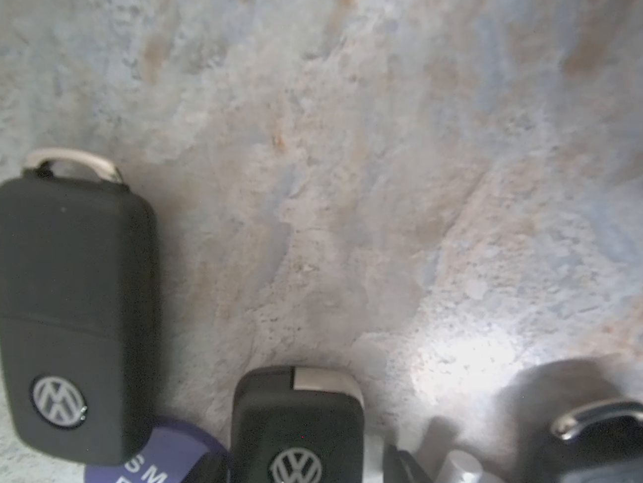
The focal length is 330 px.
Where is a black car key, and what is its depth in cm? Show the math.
Position in the image: (75, 268)
Opposite edges: (72, 150), (79, 462)
Span in the image = sqrt((79 - 72)**2 + (462 - 150)**2) = 312 px
Real span ~ 6.6 cm
Distance = focal length * real span / span in the image = 330 * 6.6 / 312 = 7.0 cm
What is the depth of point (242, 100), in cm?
7.1
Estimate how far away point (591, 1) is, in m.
0.064
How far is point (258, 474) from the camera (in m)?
0.078
